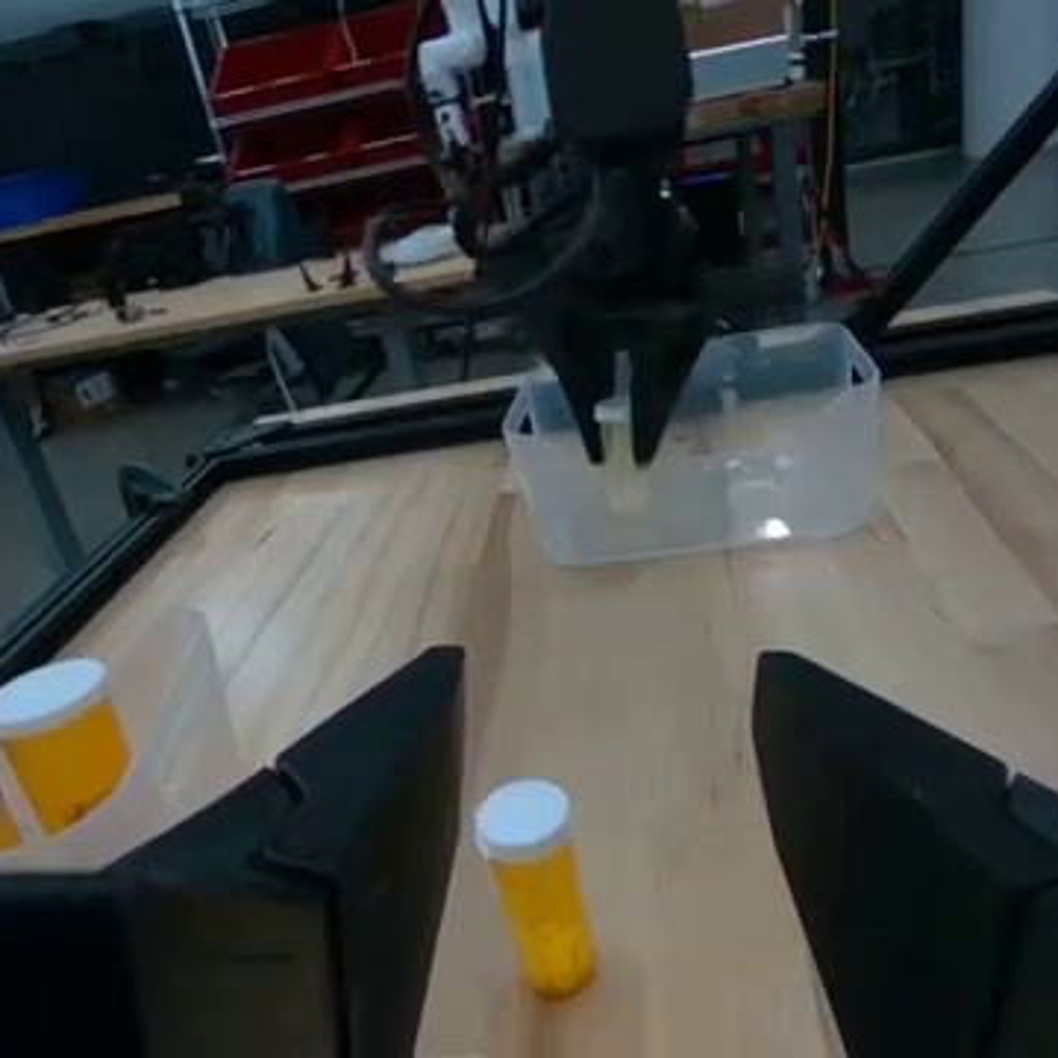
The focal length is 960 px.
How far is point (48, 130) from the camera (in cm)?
426.3
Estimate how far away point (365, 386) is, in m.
3.21
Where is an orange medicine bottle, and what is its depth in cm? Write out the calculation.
Location: (524, 839)
Endpoints: (499, 896), (577, 882)
Span in pixels = √((577 - 499)² + (896 - 882)²) = 79 px
Physical span ≈ 2.2 cm
Depth = focal length × physical span / span in pixels = 960 × 2.2 / 79 = 26.7 cm
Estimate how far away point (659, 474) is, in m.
0.50
